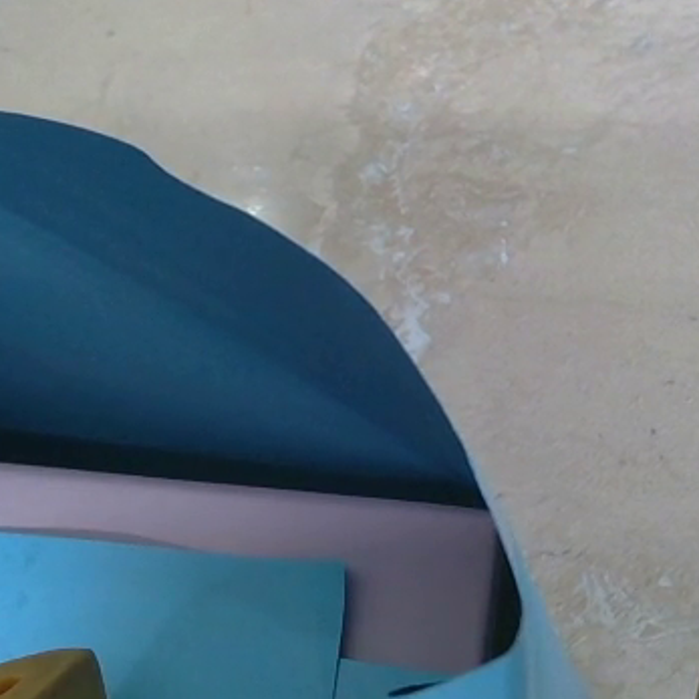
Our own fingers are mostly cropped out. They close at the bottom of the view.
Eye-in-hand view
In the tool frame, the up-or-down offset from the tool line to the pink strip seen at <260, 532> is 1.3cm up.
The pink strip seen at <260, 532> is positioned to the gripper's left.
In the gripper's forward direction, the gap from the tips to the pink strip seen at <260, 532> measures 1.3cm.
